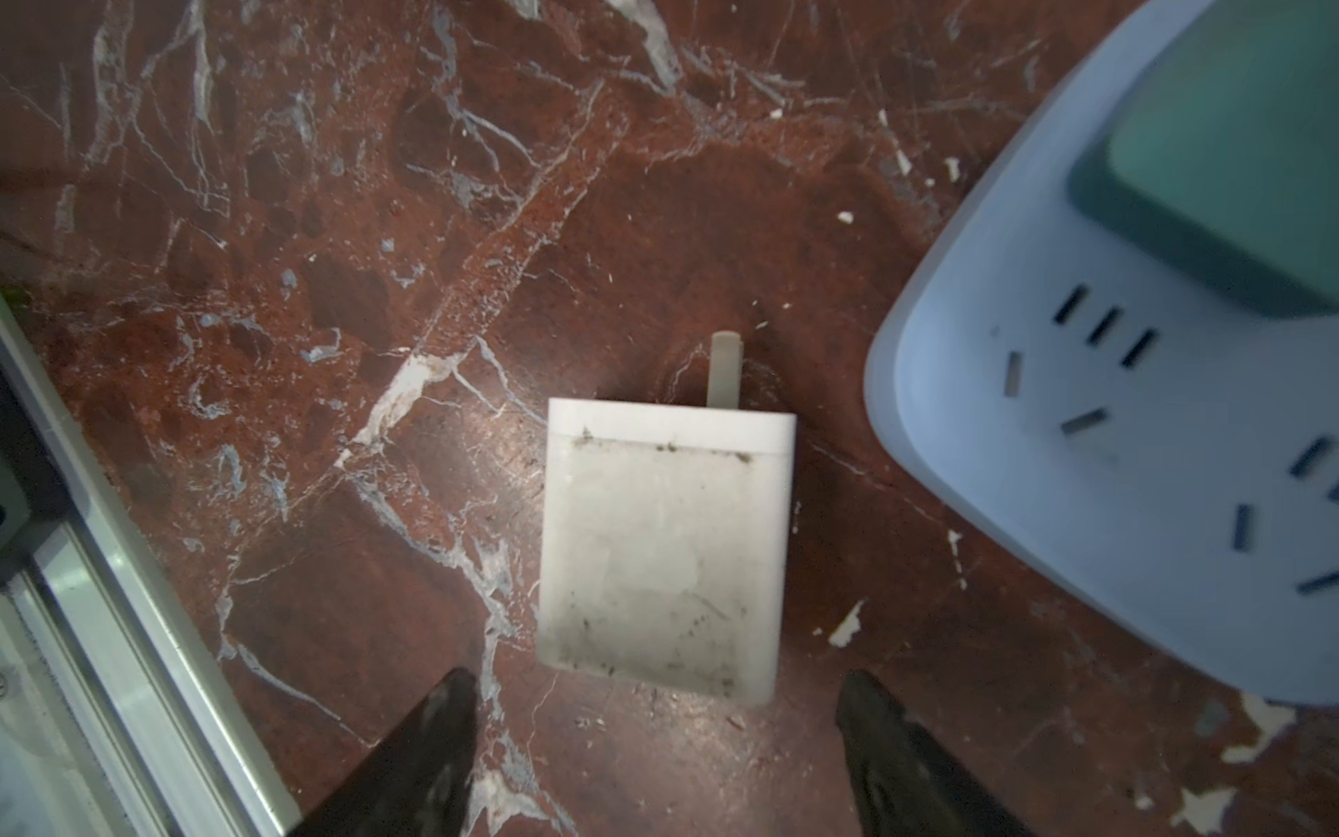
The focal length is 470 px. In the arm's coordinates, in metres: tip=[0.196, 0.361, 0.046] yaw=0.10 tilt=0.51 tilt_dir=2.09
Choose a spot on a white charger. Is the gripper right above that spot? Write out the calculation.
White charger: at (660, 550)
Spot straight below the gripper: (652, 679)
Error right in the picture ≈ 0.003 m
Error up in the picture ≈ 0.026 m
Picture right, in the arm's axes = (cos(yaw), sin(yaw)) = (cos(0.10), sin(0.10)) = (0.995, 0.100)
Picture up, in the arm's axes = (-sin(yaw), cos(yaw)) = (-0.100, 0.995)
Move = error right × picture right + error up × picture up = 0.003 × (0.995, 0.100) + 0.026 × (-0.100, 0.995) = (0.000, 0.026) m
Target = tip + move = (0.196, 0.361) + (0.000, 0.026) = (0.196, 0.387) m
Distance to move = √(0.000² + 0.026²) = 0.026 m
Lined up (within 0.02 m)? 0.026 ≥ 0.02, so no
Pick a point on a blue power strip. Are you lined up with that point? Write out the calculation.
Blue power strip: at (1088, 450)
Spot straight below the gripper: (652, 679)
Error right in the picture ≈ 0.079 m
Error up in the picture ≈ 0.045 m
Picture right, in the arm's axes = (cos(yaw), sin(yaw)) = (cos(0.10), sin(0.10)) = (0.995, 0.100)
Picture up, in the arm's axes = (-sin(yaw), cos(yaw)) = (-0.100, 0.995)
Move = error right × picture right + error up × picture up = 0.079 × (0.995, 0.100) + 0.045 × (-0.100, 0.995) = (0.074, 0.053) m
Target = tip + move = (0.196, 0.361) + (0.074, 0.053) = (0.270, 0.414) m
Distance to move = √(0.074² + 0.053²) = 0.091 m
Lined up (within 0.02 m)? 0.091 ≥ 0.02, so no
